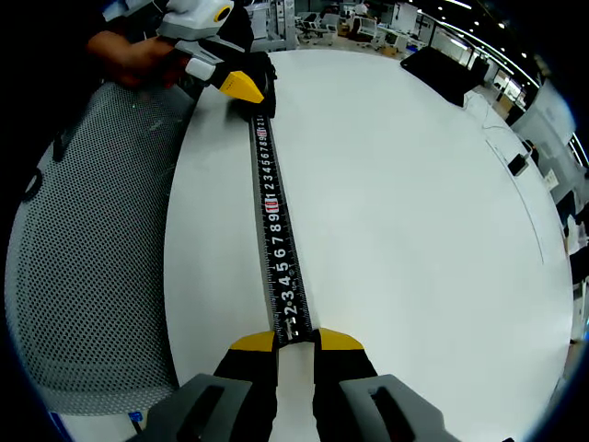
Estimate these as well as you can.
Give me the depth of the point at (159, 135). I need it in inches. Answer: The depth is 7.5 in.
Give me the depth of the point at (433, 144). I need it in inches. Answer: The depth is 8.0 in.
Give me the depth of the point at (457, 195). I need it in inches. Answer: The depth is 6.7 in.
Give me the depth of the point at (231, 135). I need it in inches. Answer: The depth is 7.9 in.
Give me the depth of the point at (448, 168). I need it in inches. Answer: The depth is 7.3 in.
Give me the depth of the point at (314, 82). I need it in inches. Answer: The depth is 10.2 in.
